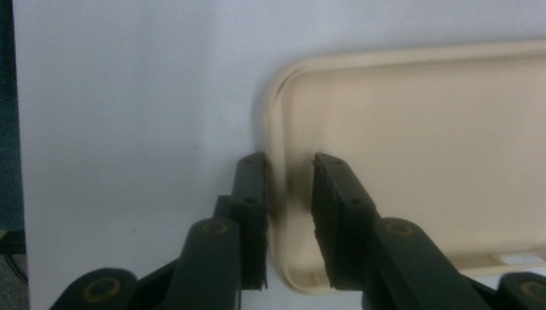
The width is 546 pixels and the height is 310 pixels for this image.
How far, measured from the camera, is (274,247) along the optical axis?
104mm

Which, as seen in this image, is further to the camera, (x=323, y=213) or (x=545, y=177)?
(x=545, y=177)

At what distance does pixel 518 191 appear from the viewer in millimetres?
124

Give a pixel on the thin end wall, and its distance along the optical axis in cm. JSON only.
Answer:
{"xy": [278, 200], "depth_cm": 9.6}

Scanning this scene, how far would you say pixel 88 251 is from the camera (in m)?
0.113

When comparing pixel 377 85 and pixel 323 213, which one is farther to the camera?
pixel 377 85

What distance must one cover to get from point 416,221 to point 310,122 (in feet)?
0.191

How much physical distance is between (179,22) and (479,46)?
0.100 m

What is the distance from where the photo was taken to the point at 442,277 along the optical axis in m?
0.055

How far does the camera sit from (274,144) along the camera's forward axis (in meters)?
0.107

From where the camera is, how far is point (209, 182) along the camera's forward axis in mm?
111

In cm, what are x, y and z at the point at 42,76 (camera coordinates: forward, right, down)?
(9.6, -7.3, -2.5)

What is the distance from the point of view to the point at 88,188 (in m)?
0.106

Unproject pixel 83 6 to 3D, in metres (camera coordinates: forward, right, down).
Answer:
(0.092, -0.057, -0.045)

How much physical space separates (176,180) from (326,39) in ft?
0.228

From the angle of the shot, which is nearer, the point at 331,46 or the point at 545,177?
the point at 331,46

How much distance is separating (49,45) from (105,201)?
0.054 metres

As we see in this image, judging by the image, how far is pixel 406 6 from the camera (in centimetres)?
10.2
